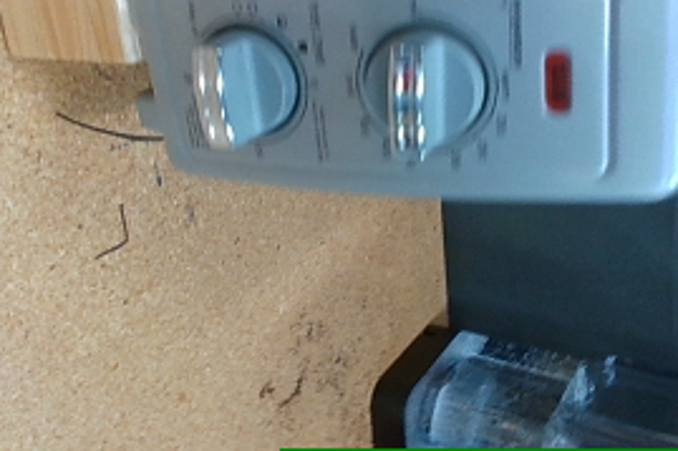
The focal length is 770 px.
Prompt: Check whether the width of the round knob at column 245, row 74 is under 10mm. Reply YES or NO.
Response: NO.

